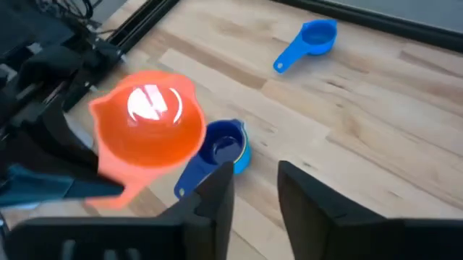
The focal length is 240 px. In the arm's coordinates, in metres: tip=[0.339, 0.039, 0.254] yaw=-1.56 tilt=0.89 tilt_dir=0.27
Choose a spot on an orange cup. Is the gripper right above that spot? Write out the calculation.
Orange cup: at (148, 126)
Where the gripper would land: (297, 229)
Error right in the image ≈ -0.083 m
Error up in the image ≈ 0.049 m
Image right, in the arm's axes = (cos(yaw), sin(yaw)) = (cos(-1.56), sin(-1.56)) = (0.011, -1.000)
Image up, in the arm's axes = (-sin(yaw), cos(yaw)) = (1.000, 0.011)
Move = error right × image right + error up × image up = -0.083 × (0.011, -1.000) + 0.049 × (1.000, 0.011) = (0.048, 0.084) m
Goal = tip + move = (0.339, 0.039) + (0.048, 0.084) = (0.387, 0.123) m
Length of the move = √(0.048² + 0.084²) = 0.097 m
Lined up (within 0.02 m)? 0.097 ≥ 0.02, so no
